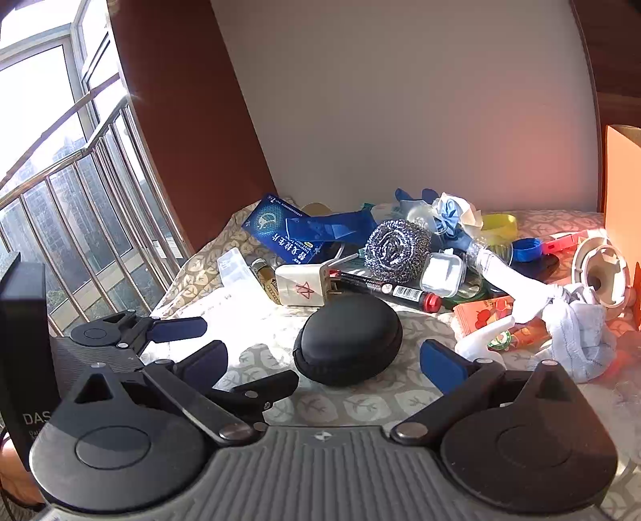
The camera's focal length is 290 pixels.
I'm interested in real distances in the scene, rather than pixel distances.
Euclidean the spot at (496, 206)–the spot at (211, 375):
36.0 cm
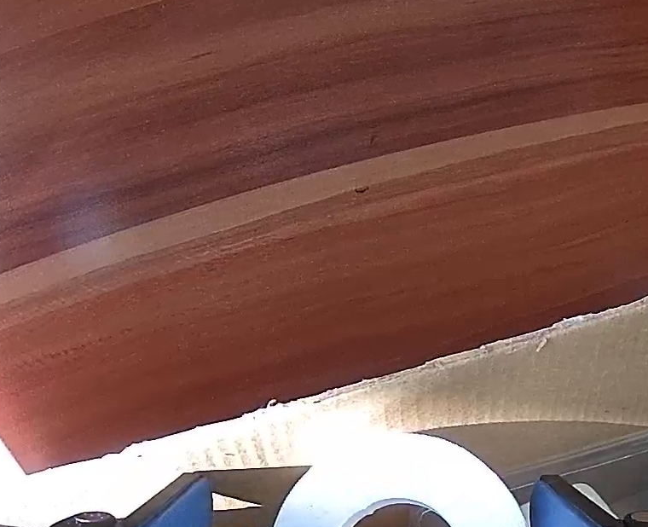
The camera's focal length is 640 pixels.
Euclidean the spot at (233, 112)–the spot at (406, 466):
14.1 cm
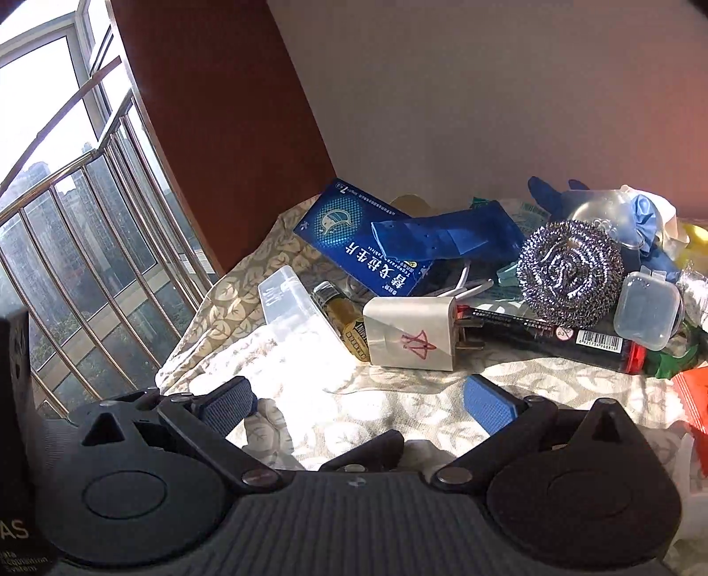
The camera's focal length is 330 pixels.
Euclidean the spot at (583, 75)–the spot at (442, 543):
31.5 cm
